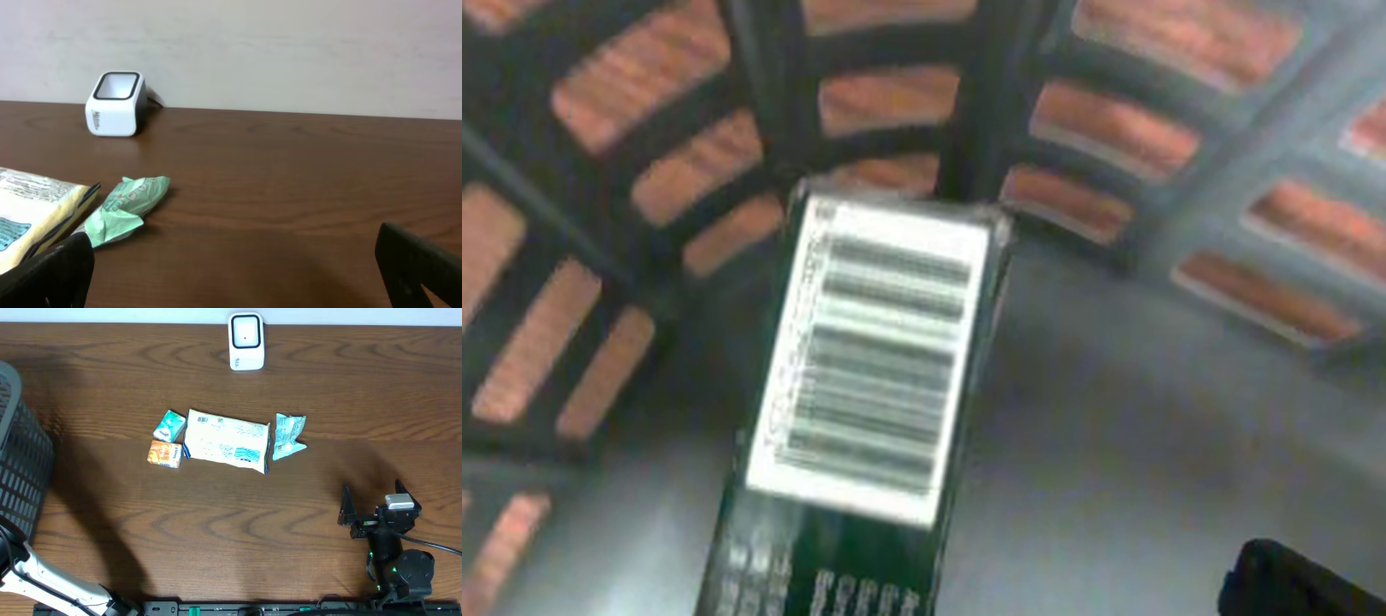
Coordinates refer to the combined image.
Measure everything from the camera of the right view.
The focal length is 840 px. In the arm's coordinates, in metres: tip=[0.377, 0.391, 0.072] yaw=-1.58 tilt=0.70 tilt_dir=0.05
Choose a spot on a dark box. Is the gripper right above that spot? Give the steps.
Dark box: pixel (855, 449)
Spot straight below the gripper: (813, 590)
Offset right in the picture ~ 0.005 m
Offset up in the picture ~ 0.014 m
Picture right, in the arm's axes = (cos(yaw), sin(yaw)) = (cos(-1.58), sin(-1.58)) = (-0.009, -1.000)
Picture up, in the arm's axes = (-sin(yaw), cos(yaw)) = (1.000, -0.009)
Move = offset right * picture right + offset up * picture up = 0.005 * (-0.009, -1.000) + 0.014 * (1.000, -0.009) = (0.014, -0.005) m
Target = tip + move = (0.377, 0.391) + (0.014, -0.005) = (0.391, 0.386) m
Length of the move = sqrt(0.014**2 + (-0.005)**2) = 0.015 m
Lined up (within 0.02 m)? 0.015 < 0.02, so yes
